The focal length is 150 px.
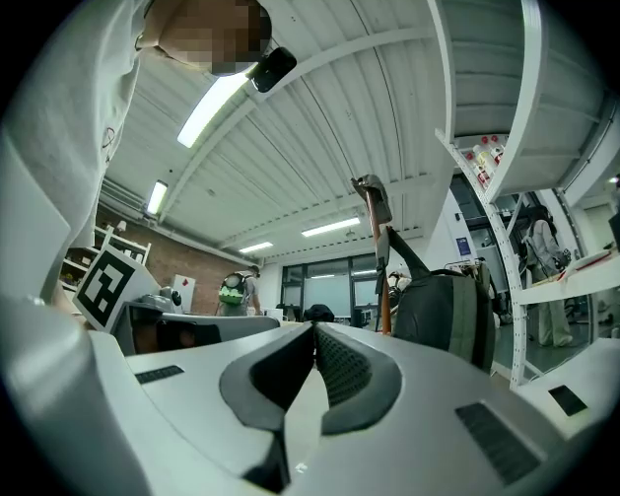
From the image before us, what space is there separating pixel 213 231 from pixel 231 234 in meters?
0.537

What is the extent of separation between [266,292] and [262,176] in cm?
367.4

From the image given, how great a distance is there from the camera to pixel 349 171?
1.995 metres

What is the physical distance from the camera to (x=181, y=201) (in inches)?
101.83

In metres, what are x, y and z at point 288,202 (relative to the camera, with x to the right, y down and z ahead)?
(-0.411, -0.855, 2.722)

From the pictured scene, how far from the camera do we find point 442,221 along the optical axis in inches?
119.88

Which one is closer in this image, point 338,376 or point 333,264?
point 338,376

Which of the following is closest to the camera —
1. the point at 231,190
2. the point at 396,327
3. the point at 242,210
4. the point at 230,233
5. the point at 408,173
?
the point at 396,327

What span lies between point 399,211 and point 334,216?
1.384 metres

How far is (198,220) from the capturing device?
329.3 cm

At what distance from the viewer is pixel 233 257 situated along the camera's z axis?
4.595 metres

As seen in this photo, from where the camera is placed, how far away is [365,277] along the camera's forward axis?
3.947 metres

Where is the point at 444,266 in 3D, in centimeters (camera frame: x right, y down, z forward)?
(310.6, 43.8, 271.5)

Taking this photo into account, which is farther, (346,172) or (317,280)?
(317,280)

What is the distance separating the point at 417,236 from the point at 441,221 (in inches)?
32.01

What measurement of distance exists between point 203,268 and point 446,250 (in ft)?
22.087

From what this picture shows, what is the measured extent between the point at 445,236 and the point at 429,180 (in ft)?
6.637

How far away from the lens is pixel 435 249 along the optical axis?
295.3cm

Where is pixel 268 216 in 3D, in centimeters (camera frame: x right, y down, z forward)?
(-90.8, -69.0, 316.3)

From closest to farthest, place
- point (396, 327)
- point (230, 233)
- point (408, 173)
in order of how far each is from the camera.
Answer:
point (396, 327) → point (408, 173) → point (230, 233)

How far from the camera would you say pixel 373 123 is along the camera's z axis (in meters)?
1.317

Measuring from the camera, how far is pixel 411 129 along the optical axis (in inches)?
49.81
